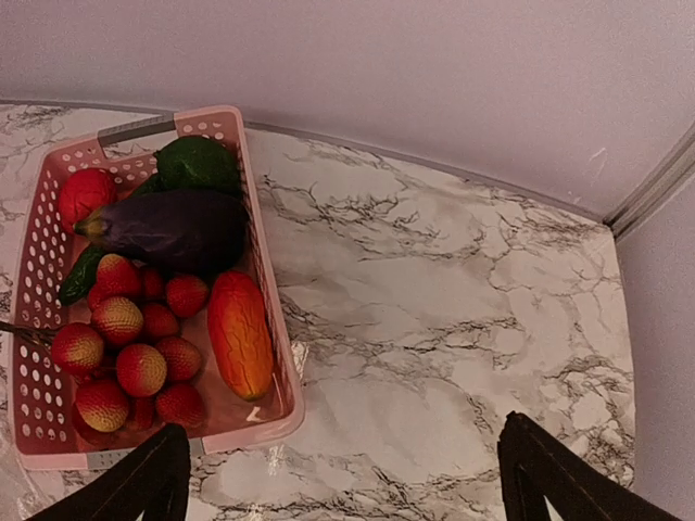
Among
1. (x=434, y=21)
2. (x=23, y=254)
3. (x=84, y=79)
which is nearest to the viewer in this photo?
(x=23, y=254)

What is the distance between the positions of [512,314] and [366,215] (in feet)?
0.598

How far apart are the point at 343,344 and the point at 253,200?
0.466 feet

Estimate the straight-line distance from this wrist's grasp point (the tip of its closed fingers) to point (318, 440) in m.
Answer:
0.202

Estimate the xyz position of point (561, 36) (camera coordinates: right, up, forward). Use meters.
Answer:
(0.220, 0.217, 0.278)

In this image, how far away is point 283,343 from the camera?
0.736 feet

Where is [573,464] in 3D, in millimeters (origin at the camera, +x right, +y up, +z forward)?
(52, -45, 62)

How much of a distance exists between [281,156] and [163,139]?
138 millimetres

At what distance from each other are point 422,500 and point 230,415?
0.559 feet

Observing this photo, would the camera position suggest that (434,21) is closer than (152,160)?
Yes

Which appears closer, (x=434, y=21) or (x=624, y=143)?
(x=434, y=21)

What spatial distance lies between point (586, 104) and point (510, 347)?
0.280 m

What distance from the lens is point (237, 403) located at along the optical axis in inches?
10.82

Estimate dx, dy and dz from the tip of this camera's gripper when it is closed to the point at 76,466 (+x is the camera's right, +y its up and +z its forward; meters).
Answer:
(-0.163, -0.077, 0.073)

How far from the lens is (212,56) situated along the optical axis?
38.4 centimetres

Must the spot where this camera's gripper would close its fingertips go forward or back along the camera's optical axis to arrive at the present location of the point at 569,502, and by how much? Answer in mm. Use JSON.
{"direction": "back", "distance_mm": 37}

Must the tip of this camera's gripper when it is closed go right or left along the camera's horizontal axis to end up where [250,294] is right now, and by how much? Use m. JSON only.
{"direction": "left", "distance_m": 0.068}

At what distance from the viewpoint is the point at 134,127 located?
306 millimetres

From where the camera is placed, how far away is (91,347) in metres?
0.201

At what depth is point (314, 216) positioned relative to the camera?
37.9 cm

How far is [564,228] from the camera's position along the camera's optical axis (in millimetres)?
419

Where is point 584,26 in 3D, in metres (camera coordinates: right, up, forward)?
(0.238, 0.224, 0.260)

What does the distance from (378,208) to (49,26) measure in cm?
52.6

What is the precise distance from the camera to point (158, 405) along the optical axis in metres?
0.242

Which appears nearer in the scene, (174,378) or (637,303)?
(174,378)

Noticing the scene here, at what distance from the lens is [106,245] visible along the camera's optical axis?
25.7 cm

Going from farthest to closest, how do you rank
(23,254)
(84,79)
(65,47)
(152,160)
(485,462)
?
1. (84,79)
2. (65,47)
3. (152,160)
4. (485,462)
5. (23,254)
